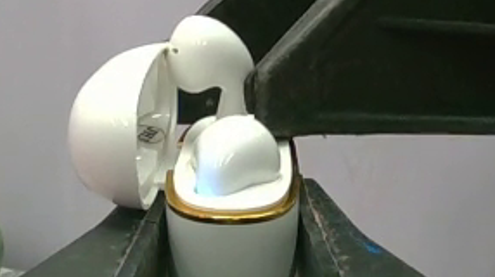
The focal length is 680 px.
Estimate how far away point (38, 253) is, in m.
0.909
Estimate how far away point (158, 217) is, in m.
0.116
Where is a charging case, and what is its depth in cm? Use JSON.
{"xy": [232, 243], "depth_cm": 10.5}
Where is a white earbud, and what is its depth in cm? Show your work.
Location: (206, 56)
Edge pixels: (173, 35), (243, 86)
Span in pixels = sqrt((243 - 173)**2 + (86 - 35)**2) = 87 px
Actual span ~ 1.7 cm
Depth = focal length * actual span / span in pixels = 680 * 1.7 / 87 = 13.3 cm
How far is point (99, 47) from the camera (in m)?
0.808
